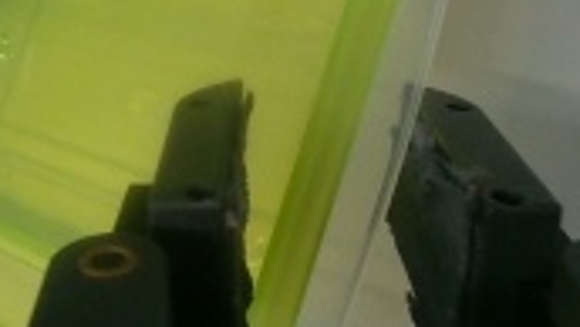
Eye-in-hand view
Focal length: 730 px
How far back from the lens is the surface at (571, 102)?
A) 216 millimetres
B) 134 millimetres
B)
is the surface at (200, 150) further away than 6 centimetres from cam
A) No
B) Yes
B)
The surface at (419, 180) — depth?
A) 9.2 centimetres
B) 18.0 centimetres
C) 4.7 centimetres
A)
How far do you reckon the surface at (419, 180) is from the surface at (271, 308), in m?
0.024 metres
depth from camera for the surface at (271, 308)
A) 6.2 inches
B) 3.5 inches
B)
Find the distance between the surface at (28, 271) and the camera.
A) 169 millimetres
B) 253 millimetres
A)
